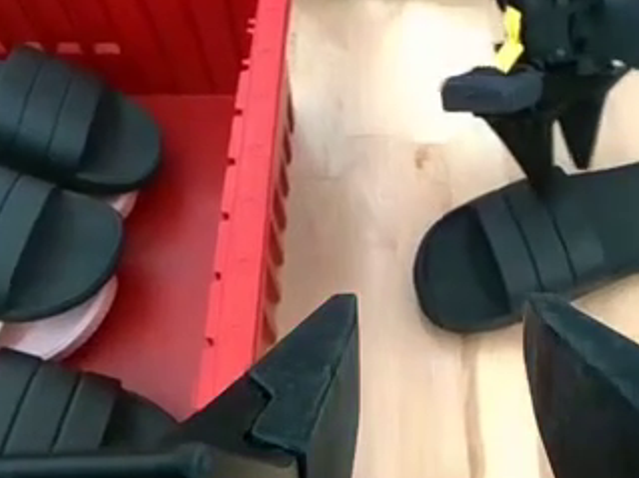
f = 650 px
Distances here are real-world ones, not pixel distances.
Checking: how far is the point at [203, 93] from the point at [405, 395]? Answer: ~0.322 m.
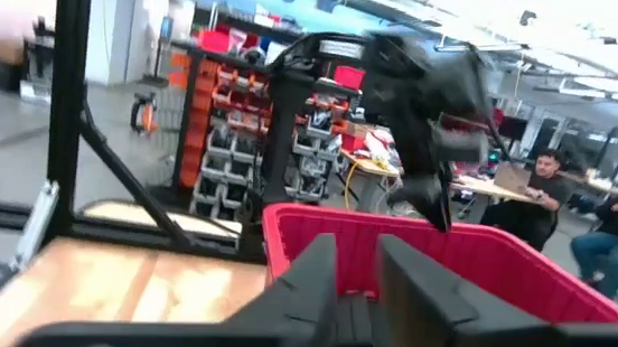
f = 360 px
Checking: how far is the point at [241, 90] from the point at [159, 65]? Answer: ~3.485 m.
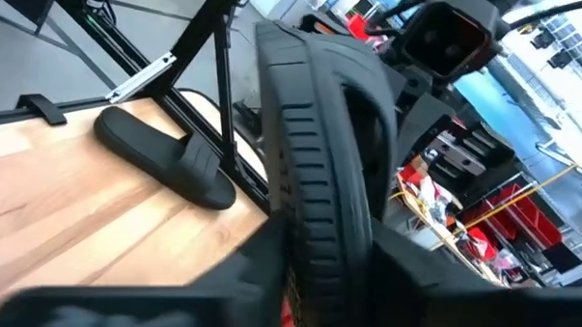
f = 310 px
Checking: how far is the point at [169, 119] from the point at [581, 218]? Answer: ~5.567 m.
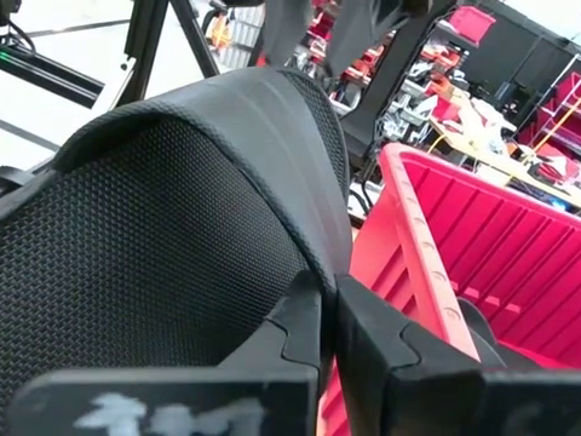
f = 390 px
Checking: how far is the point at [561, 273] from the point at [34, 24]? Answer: ~3.984 m.
